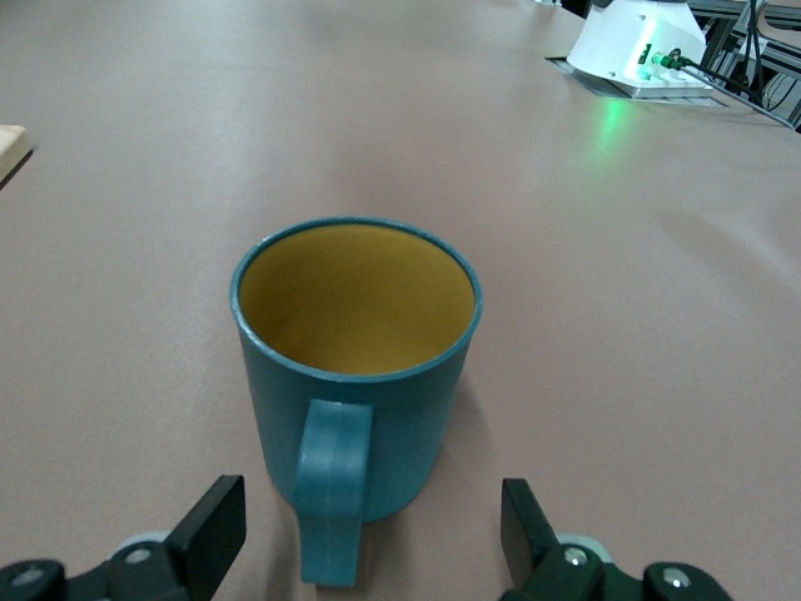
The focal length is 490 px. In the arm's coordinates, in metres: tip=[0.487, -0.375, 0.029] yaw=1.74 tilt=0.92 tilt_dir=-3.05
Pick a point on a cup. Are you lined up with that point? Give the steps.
Cup: pixel (357, 309)
Going straight down, the gripper lands at: (374, 489)
Error right in the picture ≈ -0.010 m
Error up in the picture ≈ 0.076 m
Picture right, in the arm's axes = (cos(yaw), sin(yaw)) = (cos(1.74), sin(1.74)) = (-0.168, 0.986)
Picture up, in the arm's axes = (-sin(yaw), cos(yaw)) = (-0.986, -0.168)
Move = error right × picture right + error up × picture up = -0.010 × (-0.168, 0.986) + 0.076 × (-0.986, -0.168) = (-0.073, -0.023) m
Target = tip + move = (0.487, -0.375) + (-0.073, -0.023) = (0.414, -0.398) m
Distance to move = √((-0.073)² + (-0.023)²) = 0.077 m
Lined up (within 0.02 m)? 0.077 ≥ 0.02, so no
